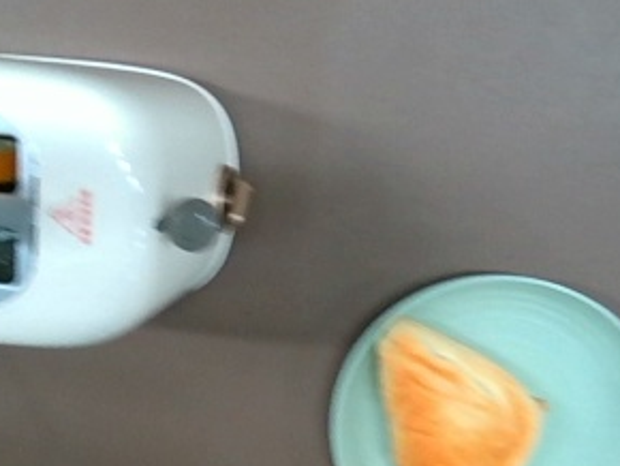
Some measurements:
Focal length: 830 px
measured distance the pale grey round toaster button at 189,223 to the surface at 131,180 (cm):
3.2
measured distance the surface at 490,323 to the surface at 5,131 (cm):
29.0
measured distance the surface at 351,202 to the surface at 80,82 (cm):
19.2
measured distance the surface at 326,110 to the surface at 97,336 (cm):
20.0
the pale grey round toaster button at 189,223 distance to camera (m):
0.370
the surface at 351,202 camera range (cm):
50.2
